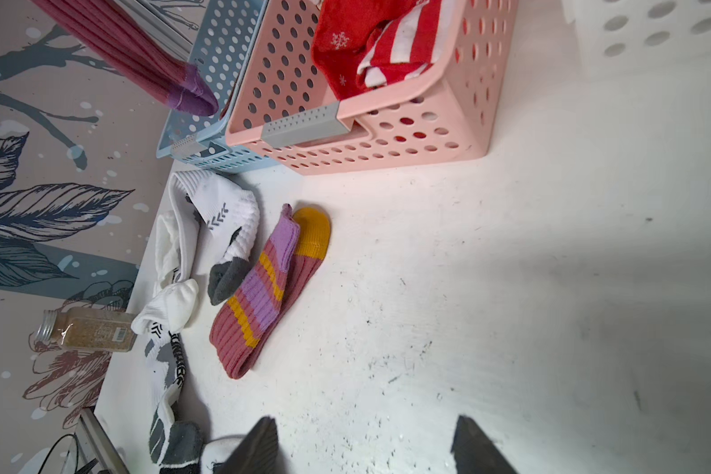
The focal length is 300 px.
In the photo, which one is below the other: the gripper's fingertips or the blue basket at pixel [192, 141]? The gripper's fingertips
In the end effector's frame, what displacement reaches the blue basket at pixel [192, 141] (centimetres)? 17.8 cm to the left, 5.2 cm up, 26.4 cm forward
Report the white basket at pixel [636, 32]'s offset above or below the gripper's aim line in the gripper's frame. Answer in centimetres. 11.3 cm up
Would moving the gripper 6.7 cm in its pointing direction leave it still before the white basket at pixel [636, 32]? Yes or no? Yes
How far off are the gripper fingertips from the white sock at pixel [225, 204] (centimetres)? 35.5 cm
